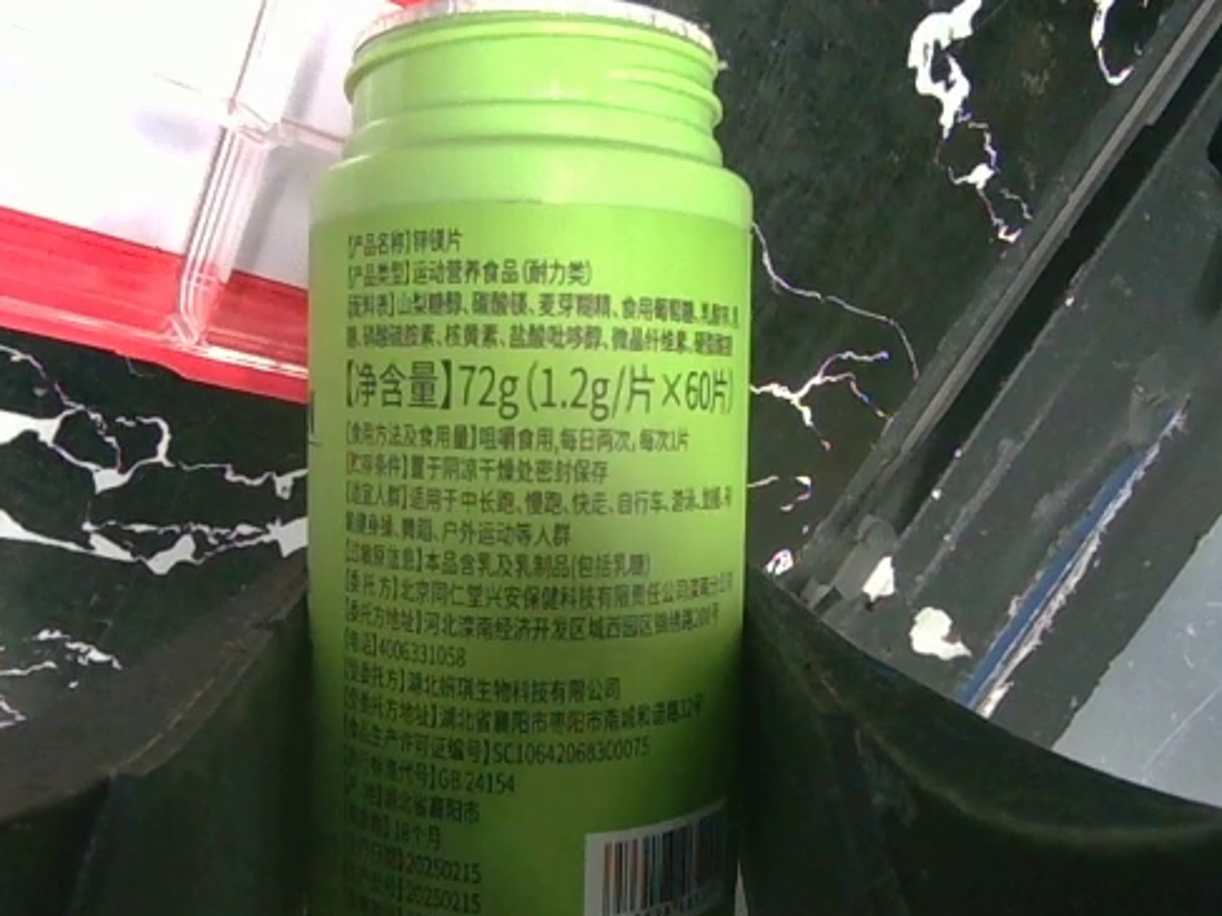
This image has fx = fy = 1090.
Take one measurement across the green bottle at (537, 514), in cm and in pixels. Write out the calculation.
Actual size ≈ 4.5 cm
Edges: (307, 514), (743, 514)
Size in pixels = 743 - 307 = 436 px
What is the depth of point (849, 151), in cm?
20.0
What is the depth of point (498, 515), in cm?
10.0
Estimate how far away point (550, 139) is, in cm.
10.1
